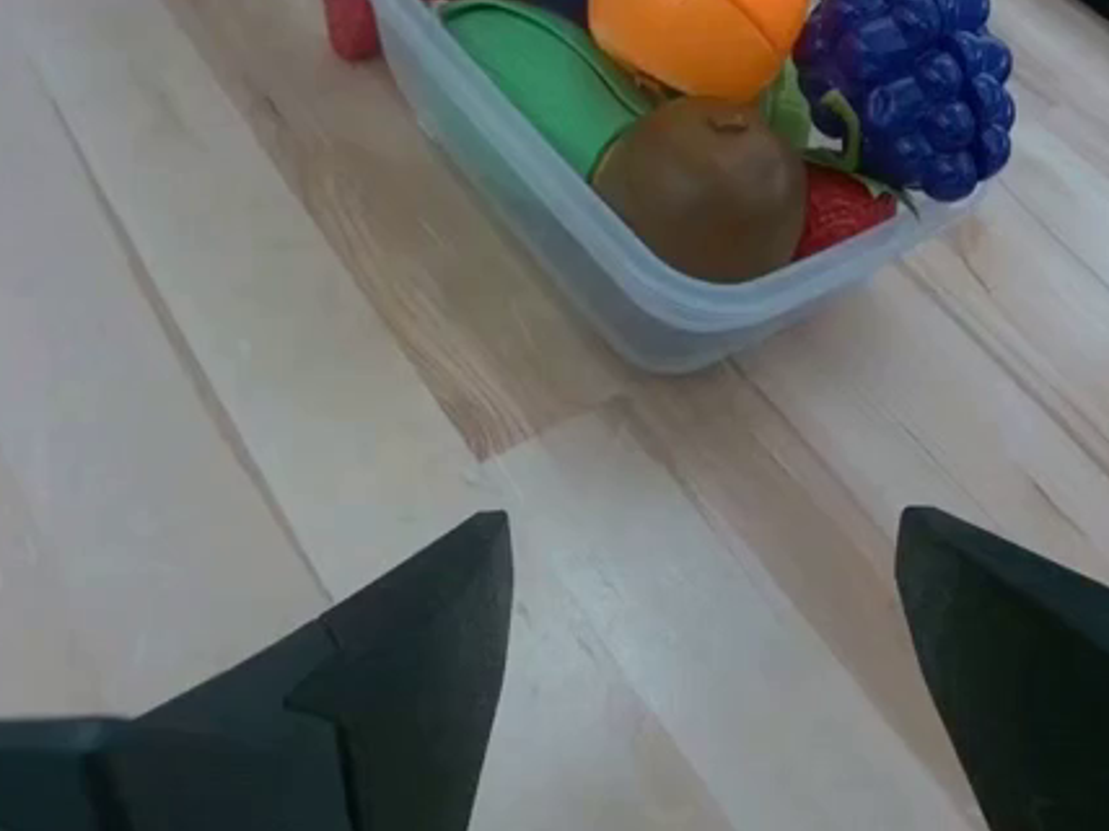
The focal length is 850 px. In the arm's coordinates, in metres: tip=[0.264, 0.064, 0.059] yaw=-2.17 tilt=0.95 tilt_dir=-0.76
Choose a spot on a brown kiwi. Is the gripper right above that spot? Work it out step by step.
Brown kiwi: pixel (700, 190)
Where the gripper would land: (585, 694)
Error right in the picture ≈ 0.011 m
Error up in the picture ≈ 0.094 m
Picture right, in the arm's axes = (cos(yaw), sin(yaw)) = (cos(-2.17), sin(-2.17)) = (-0.564, -0.826)
Picture up, in the arm's axes = (-sin(yaw), cos(yaw)) = (0.826, -0.564)
Move = error right × picture right + error up × picture up = 0.011 × (-0.564, -0.826) + 0.094 × (0.826, -0.564) = (0.071, -0.062) m
Goal = tip + move = (0.264, 0.064) + (0.071, -0.062) = (0.335, 0.002) m
Length of the move = √(0.071² + (-0.062)²) = 0.094 m
Lined up (within 0.02 m)? 0.094 ≥ 0.02, so no
